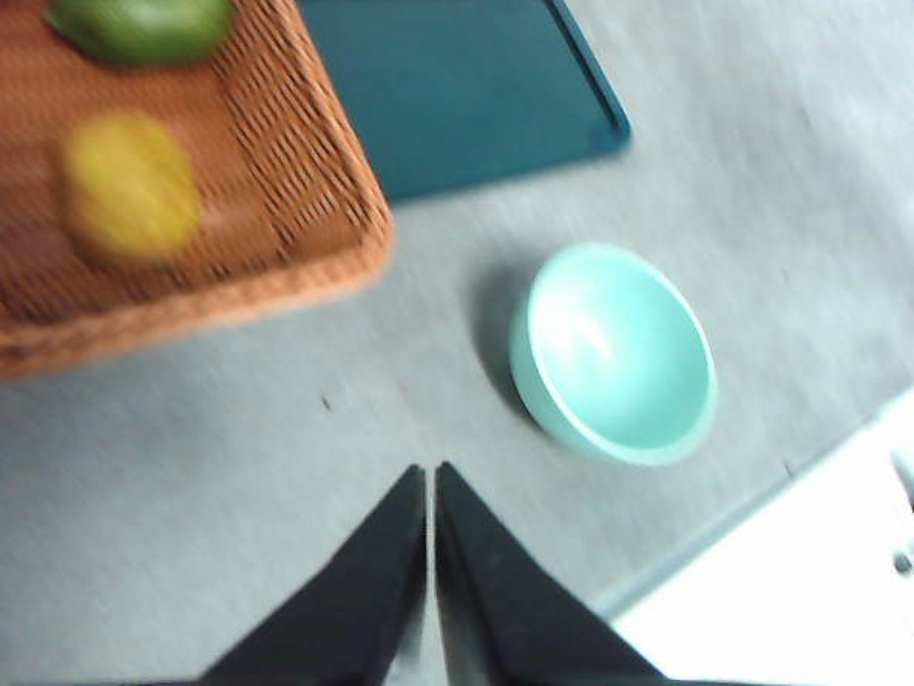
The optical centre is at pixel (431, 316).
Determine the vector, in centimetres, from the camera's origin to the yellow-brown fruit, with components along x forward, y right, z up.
[28.7, -12.3, 5.3]
